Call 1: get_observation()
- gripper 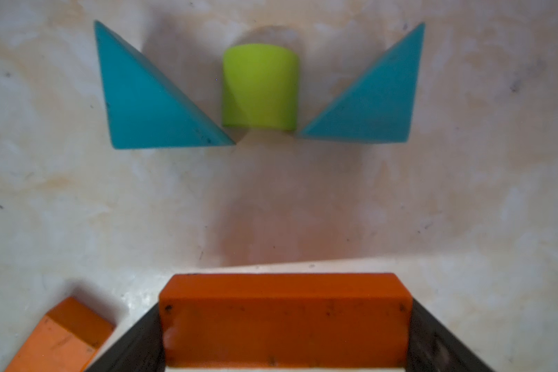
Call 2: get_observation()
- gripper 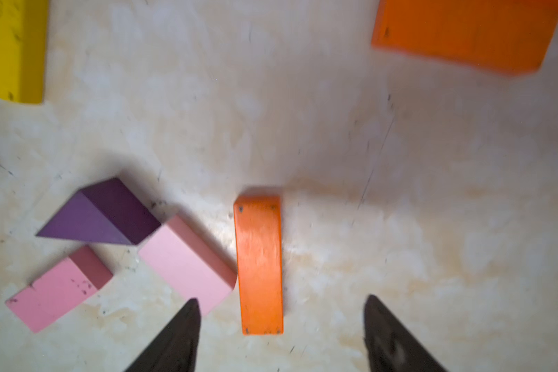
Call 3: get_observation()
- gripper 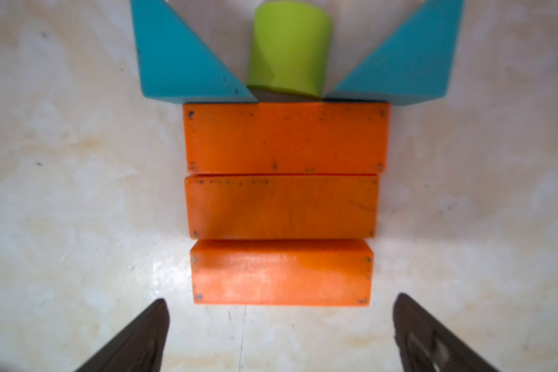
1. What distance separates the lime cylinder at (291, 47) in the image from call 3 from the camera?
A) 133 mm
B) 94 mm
B
